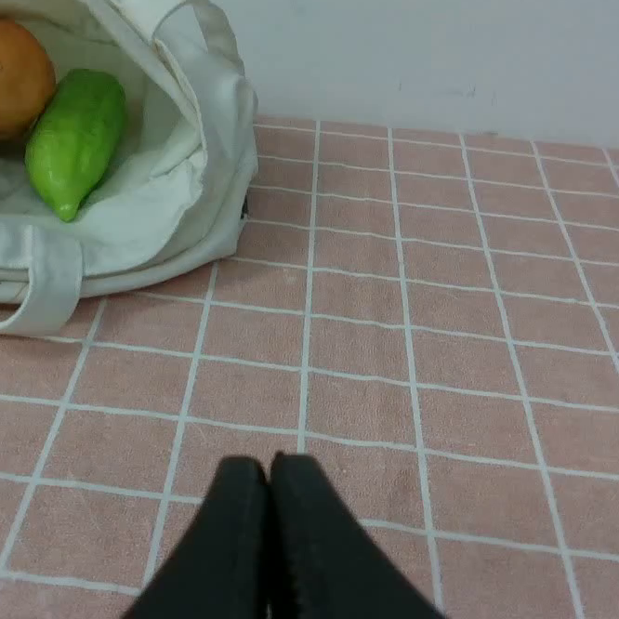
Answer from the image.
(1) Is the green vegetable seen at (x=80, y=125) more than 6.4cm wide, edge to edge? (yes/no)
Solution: No
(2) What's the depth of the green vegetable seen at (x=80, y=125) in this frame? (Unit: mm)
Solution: 397
